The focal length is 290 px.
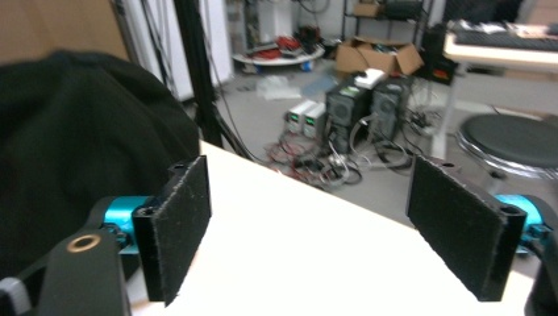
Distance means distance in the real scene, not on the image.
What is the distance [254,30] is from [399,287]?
300.7 centimetres

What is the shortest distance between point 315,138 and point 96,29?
1.351 meters

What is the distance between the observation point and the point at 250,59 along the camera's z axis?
2812mm

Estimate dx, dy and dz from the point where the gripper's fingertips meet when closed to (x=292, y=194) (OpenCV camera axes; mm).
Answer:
(14, 54, 361)

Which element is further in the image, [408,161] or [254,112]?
[254,112]

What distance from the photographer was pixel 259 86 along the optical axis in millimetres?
2583

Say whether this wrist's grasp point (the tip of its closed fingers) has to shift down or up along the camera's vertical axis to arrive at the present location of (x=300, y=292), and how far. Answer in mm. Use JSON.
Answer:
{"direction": "down", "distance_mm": 151}

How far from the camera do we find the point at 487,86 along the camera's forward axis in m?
1.434

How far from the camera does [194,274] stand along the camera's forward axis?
14.04 inches

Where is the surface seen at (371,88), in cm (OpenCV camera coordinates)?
(51.1, -37.9, 157.4)

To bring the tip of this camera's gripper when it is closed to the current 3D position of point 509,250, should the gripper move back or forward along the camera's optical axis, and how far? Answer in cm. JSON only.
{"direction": "back", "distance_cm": 4.6}

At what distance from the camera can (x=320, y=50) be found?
2.981m

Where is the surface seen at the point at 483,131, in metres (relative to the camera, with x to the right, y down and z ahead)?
(0.647, -0.084, 0.899)

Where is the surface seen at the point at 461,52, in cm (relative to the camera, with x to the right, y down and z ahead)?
(68.5, -39.8, 106.8)

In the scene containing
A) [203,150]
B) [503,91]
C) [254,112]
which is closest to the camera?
[203,150]

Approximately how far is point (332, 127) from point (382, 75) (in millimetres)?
421

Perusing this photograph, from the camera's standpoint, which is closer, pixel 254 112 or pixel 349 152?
pixel 349 152

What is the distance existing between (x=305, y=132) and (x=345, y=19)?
65.95 inches

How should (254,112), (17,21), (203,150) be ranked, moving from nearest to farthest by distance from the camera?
(203,150) < (17,21) < (254,112)

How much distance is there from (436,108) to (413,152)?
58.6 cm

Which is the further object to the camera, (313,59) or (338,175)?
(313,59)

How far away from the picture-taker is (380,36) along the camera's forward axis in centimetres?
296.3

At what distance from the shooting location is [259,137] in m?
1.902

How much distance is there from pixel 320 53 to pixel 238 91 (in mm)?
1002

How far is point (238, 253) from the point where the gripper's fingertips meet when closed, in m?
0.301

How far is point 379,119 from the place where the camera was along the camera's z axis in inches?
64.51

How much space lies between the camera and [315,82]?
2.650 metres
